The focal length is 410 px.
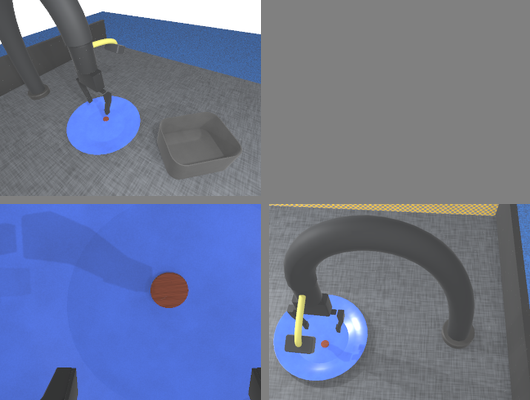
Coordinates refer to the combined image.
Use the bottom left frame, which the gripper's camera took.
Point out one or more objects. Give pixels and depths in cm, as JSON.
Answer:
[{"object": "plate", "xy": [250, 253], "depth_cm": 22.8}, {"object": "coin", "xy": [169, 289], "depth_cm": 23.7}]

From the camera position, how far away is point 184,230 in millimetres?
225

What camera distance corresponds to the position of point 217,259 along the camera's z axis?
0.756 feet

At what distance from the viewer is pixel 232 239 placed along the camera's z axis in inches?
8.88

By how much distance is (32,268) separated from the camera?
0.231 m

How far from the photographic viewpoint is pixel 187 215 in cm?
22.2
